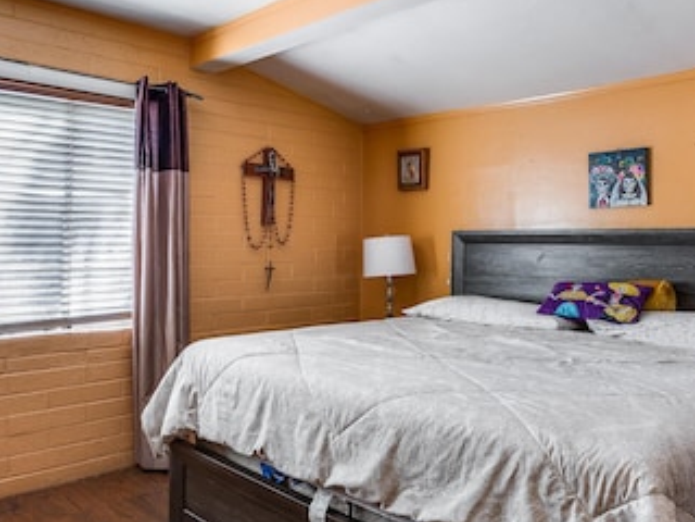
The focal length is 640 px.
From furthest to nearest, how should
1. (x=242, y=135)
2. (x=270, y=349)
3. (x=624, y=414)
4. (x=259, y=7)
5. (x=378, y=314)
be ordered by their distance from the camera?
(x=378, y=314), (x=242, y=135), (x=259, y=7), (x=270, y=349), (x=624, y=414)

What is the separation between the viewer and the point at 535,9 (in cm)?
298

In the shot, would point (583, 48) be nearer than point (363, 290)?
Yes

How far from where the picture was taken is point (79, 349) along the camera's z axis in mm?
3312

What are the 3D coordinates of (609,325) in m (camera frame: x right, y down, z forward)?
(1.22, 0.30, 3.10)

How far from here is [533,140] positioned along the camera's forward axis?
392 cm

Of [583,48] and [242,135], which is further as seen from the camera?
[242,135]

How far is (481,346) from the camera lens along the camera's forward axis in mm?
2790

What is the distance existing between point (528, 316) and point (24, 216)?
103 inches

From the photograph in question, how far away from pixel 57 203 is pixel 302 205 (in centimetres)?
166

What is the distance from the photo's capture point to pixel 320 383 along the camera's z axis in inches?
82.3

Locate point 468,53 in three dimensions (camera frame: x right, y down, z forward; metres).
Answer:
(0.64, -1.13, 3.50)

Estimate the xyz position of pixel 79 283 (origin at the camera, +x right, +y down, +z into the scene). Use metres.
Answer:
(-1.43, 0.12, 3.33)

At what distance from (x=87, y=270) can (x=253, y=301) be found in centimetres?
109

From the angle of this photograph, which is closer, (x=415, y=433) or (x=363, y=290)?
(x=415, y=433)

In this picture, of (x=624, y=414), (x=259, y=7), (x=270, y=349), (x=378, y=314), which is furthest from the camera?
(x=378, y=314)

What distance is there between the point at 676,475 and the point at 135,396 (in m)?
2.79

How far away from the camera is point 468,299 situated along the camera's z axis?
3.83m

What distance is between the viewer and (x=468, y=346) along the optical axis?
2.79 metres

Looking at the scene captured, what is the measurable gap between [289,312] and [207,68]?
1657 millimetres

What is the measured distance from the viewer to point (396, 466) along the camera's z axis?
1803 mm

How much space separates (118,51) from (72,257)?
3.78 ft

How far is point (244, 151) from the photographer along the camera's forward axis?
400 centimetres
